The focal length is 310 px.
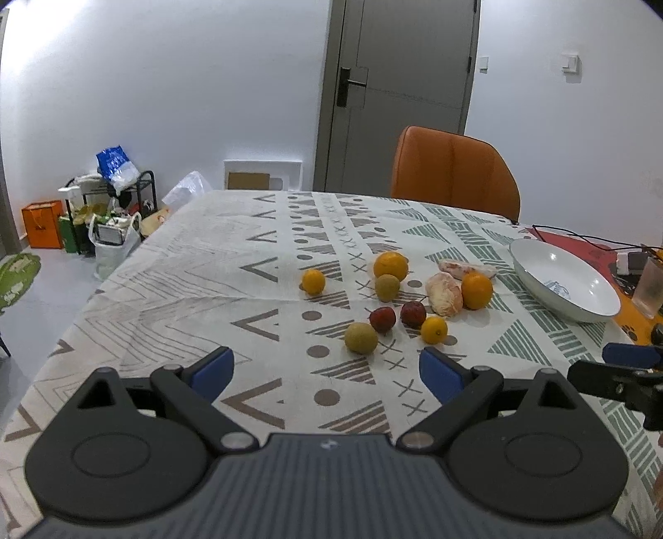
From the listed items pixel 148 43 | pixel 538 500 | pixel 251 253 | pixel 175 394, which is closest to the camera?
pixel 538 500

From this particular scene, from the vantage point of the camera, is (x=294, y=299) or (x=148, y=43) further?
(x=148, y=43)

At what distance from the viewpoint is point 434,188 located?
85.4 cm

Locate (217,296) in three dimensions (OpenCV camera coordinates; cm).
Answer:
(-11.1, 2.0, 29.4)

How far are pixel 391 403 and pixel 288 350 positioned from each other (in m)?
0.09

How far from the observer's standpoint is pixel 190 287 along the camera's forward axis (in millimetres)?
301

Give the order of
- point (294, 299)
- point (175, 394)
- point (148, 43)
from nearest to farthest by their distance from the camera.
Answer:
point (175, 394) < point (294, 299) < point (148, 43)

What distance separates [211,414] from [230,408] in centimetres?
14.1

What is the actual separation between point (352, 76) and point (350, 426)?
1.77 m

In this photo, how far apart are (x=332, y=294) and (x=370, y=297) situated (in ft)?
0.13

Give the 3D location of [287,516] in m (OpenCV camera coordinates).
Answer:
(-0.007, 0.039, 0.039)

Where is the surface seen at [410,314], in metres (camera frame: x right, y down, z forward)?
(0.078, 0.035, 0.285)

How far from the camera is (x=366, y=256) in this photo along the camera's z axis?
0.38 meters

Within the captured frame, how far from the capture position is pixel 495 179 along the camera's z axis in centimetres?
86.6

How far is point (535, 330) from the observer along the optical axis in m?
0.30

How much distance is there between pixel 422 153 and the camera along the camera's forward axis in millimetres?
809

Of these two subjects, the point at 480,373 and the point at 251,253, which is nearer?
the point at 480,373

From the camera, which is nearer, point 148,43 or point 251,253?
point 251,253

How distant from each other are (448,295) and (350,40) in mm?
1683

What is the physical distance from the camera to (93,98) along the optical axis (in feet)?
4.19

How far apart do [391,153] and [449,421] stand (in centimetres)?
186.1

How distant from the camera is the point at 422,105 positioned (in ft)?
5.15

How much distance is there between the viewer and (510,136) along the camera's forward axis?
4.013 feet
